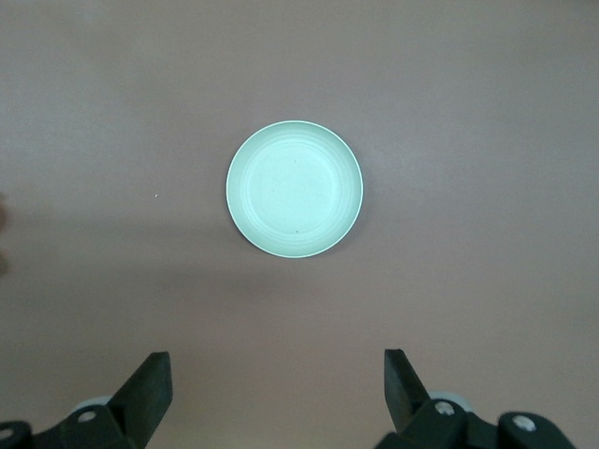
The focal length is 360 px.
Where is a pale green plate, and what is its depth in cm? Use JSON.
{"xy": [294, 178], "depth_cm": 61.6}
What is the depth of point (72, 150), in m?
0.618
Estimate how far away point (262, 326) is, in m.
0.648
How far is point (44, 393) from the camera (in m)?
0.667
